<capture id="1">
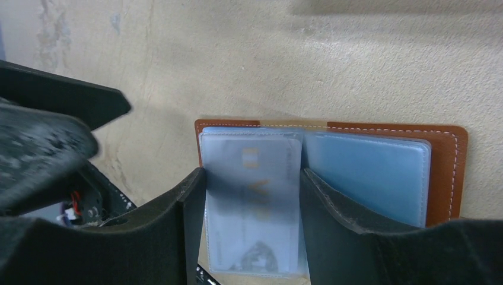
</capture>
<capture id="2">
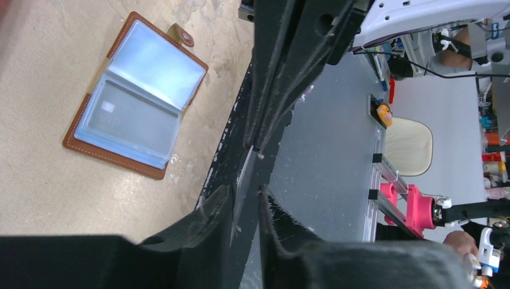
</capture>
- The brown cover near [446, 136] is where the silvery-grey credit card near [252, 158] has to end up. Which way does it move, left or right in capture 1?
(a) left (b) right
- b
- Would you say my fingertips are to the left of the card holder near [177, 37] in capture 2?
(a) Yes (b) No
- b
